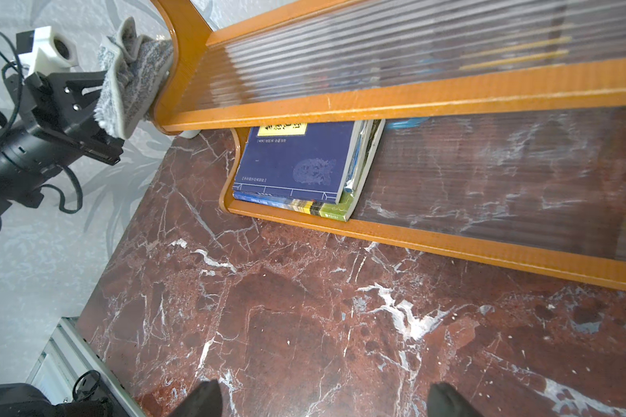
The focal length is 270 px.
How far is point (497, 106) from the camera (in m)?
0.152
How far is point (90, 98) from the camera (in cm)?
30.7
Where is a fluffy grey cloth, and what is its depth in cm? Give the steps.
Location: (133, 58)
Opposite edges: (100, 125), (145, 35)
Size in the image = sqrt((145 - 100)^2 + (125 - 35)^2) = 101 px
Real size ≈ 11.4 cm
Distance from the camera = focal length * real size / size in the image = 270 * 11.4 / 101 = 30.5 cm
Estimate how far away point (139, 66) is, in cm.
30.7
